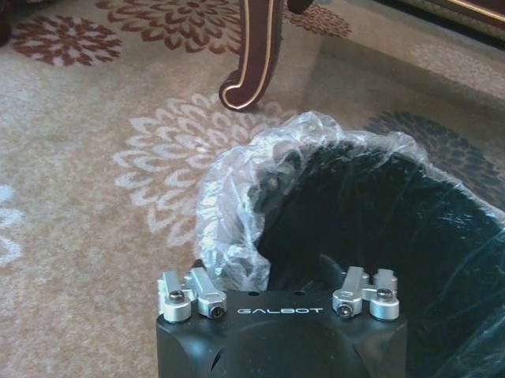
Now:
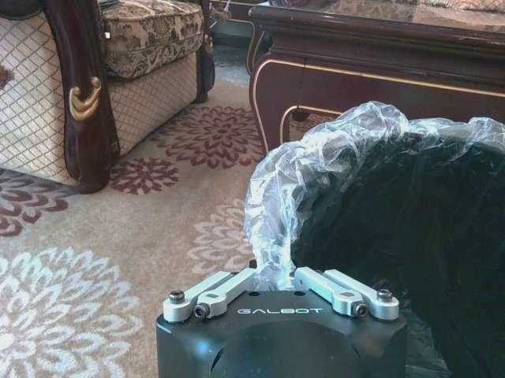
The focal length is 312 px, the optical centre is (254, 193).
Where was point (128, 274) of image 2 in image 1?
[13, 175]
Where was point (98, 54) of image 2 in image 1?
out of view
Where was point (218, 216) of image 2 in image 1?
[168, 112]
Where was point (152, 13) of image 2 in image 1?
out of view
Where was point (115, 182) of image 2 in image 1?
[21, 42]
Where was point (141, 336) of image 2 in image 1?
[14, 270]
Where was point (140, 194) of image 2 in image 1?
[56, 65]
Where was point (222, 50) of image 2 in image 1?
out of view
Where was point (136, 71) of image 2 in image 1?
out of view
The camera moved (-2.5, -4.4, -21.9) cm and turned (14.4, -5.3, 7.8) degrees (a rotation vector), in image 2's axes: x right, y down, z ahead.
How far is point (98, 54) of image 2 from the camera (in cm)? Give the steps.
Match in image 1: out of view, so can't triangulate
Depth ≈ 78.0 cm
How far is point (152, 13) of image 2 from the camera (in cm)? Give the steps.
Match in image 1: out of view, so can't triangulate
Depth ≈ 90.4 cm
